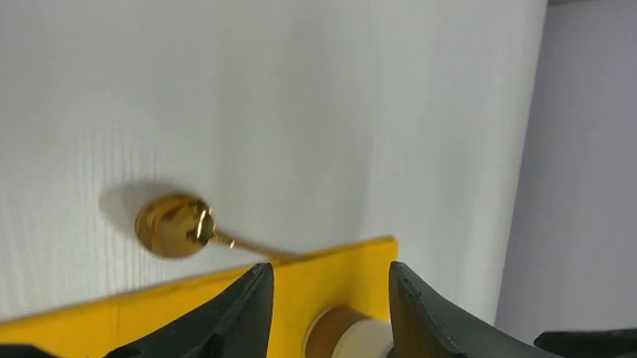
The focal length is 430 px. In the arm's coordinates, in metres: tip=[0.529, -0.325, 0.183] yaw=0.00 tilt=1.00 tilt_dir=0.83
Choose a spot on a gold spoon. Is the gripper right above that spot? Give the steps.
Gold spoon: pixel (175, 226)
Spot straight below the gripper: (160, 218)
Offset right in the image ≈ 0.008 m
Offset up in the image ≈ -0.006 m
Image right, in the arm's axes = (cos(yaw), sin(yaw)) = (cos(0.00), sin(0.00)) = (1.000, 0.000)
Image up, in the arm's axes = (-sin(yaw), cos(yaw)) = (0.000, 1.000)
Move = offset right × image right + offset up × image up = 0.008 × (1.000, 0.000) + (-0.006) × (0.000, 1.000) = (0.008, -0.006) m
Goal = tip + move = (0.529, -0.325) + (0.008, -0.006) = (0.537, -0.331) m
Distance to move = √(0.008² + (-0.006)²) = 0.010 m
Lined up (within 0.02 m)? 0.010 < 0.02, so yes
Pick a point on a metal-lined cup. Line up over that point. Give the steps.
Metal-lined cup: pixel (348, 349)
Spot straight below the gripper: (160, 218)
Offset right in the image ≈ 0.133 m
Offset up in the image ≈ -0.125 m
Image right, in the arm's axes = (cos(yaw), sin(yaw)) = (cos(0.00), sin(0.00)) = (1.000, 0.000)
Image up, in the arm's axes = (-sin(yaw), cos(yaw)) = (0.000, 1.000)
Move = offset right × image right + offset up × image up = 0.133 × (1.000, 0.000) + (-0.125) × (0.000, 1.000) = (0.133, -0.125) m
Goal = tip + move = (0.529, -0.325) + (0.133, -0.125) = (0.662, -0.450) m
Distance to move = √(0.133² + (-0.125)²) = 0.183 m
Lined up already (within 0.02 m)? 0.183 ≥ 0.02, so no
